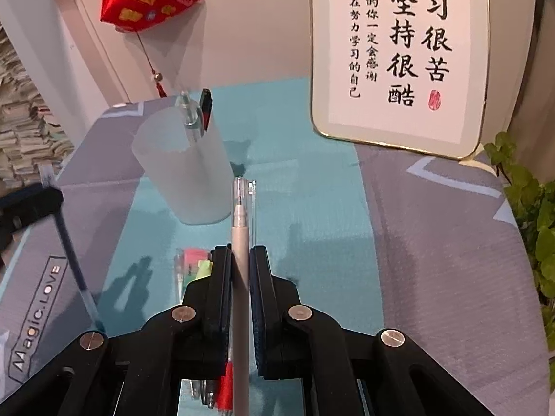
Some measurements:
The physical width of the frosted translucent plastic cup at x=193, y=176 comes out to 6.9 centimetres.
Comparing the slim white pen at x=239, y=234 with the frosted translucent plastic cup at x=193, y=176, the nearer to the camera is the slim white pen.
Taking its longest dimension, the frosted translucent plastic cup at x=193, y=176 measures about 11.2 centimetres.
